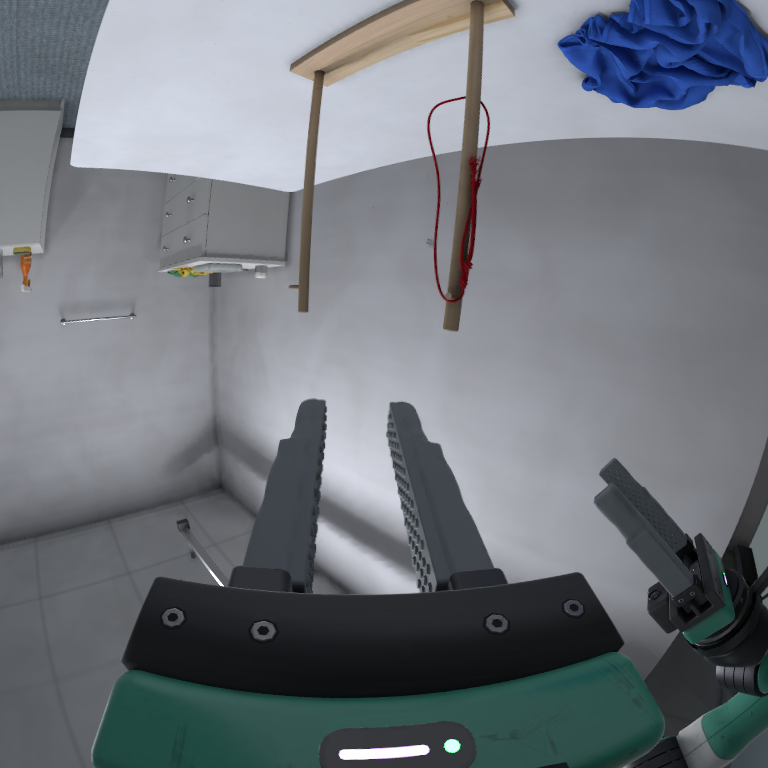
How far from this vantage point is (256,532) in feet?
0.267

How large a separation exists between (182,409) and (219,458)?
515 mm

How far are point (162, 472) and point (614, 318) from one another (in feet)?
9.128

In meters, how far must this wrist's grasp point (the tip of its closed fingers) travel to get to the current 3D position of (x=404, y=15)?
0.422

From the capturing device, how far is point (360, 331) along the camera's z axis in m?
1.475

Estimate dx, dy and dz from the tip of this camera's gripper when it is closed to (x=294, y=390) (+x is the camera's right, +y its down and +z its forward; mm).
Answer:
(-432, 17, 1674)

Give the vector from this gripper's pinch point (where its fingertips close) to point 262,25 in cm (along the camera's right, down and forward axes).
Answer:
(-13.1, -43.8, 11.9)

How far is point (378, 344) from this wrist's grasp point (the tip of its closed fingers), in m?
1.262

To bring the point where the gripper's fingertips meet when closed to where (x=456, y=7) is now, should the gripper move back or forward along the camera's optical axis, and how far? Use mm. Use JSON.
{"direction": "forward", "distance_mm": 77}

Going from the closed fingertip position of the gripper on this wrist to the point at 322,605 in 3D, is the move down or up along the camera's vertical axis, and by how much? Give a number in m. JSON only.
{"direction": "down", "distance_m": 0.021}

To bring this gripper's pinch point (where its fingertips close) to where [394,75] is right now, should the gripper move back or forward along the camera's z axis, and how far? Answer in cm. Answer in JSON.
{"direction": "forward", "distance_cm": 25.0}

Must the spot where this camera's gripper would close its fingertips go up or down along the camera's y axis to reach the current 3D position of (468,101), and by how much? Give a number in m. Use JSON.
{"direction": "up", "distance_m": 0.263}

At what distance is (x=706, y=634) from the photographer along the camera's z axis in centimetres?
15.2

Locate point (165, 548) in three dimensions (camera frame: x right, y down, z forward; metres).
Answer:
(-1.358, 1.022, 1.924)

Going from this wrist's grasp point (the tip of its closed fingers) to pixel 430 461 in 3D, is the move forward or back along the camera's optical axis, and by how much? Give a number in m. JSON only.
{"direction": "back", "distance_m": 0.048}

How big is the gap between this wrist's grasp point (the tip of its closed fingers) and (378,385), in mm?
1279

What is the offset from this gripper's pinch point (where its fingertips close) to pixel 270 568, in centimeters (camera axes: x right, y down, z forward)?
(-1.1, 2.3, -9.9)

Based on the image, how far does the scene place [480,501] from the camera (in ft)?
3.925

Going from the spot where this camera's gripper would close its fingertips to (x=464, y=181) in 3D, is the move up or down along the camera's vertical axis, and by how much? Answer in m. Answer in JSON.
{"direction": "up", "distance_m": 0.184}

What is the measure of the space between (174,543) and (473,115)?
2547 mm
